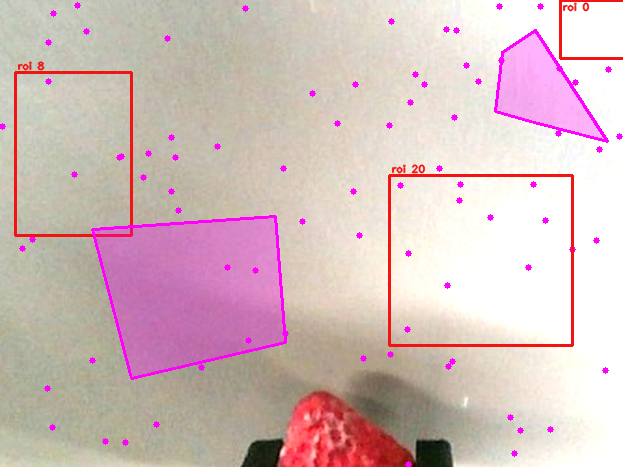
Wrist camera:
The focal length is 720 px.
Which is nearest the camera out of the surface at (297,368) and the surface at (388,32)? The surface at (388,32) is closer to the camera.
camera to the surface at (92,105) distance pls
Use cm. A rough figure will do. I'd say 14 cm.
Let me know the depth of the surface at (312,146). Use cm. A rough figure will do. 13 cm.
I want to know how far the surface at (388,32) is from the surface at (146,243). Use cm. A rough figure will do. The distance is about 6 cm.
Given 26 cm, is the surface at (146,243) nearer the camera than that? Yes
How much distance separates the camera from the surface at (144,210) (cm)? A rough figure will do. About 14 cm from the camera.
